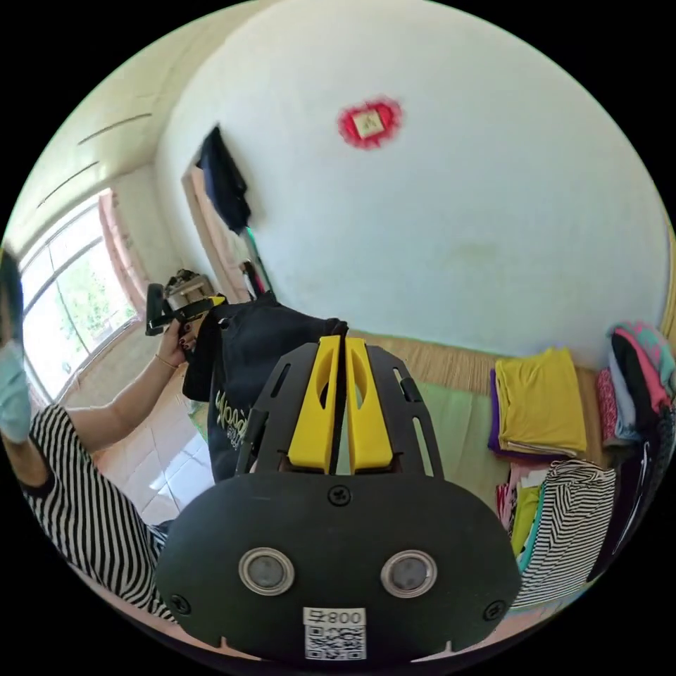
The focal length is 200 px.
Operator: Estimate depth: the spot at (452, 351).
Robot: The depth of the spot at (452, 351) is 94.2 cm.
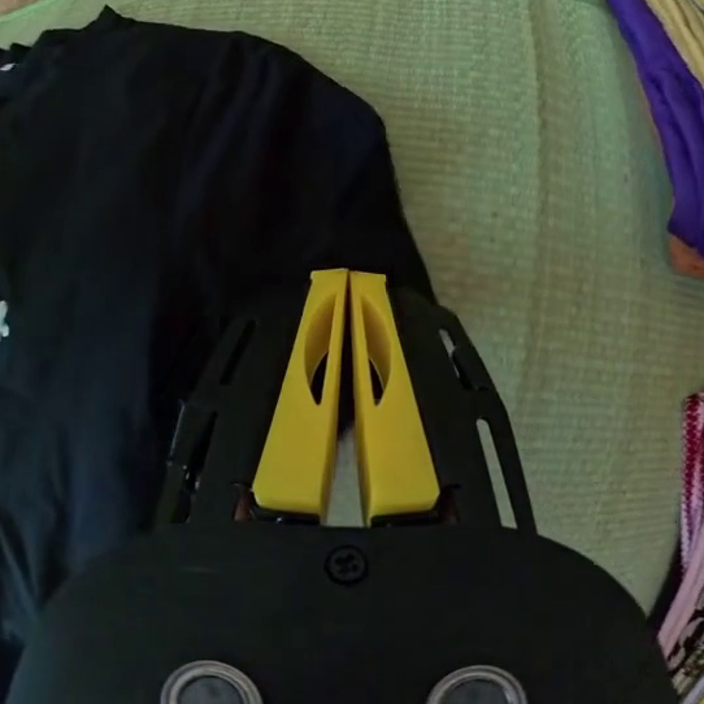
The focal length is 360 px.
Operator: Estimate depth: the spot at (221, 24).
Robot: The depth of the spot at (221, 24) is 18.2 cm.
